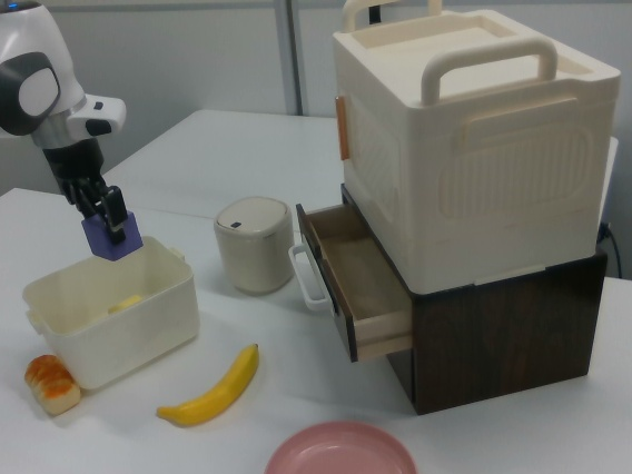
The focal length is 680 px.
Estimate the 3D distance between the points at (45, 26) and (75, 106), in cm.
10.5
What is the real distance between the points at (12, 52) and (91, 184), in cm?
21.8
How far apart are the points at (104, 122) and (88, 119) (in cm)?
2.0
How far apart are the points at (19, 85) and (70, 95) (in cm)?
11.2
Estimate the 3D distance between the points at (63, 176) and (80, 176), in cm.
2.3
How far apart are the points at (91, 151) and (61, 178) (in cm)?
5.8
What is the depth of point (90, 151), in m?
0.94
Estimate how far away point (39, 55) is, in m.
0.82
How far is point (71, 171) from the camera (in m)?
0.94
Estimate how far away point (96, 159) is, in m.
0.95
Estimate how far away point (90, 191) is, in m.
0.97
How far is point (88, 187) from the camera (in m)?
0.96
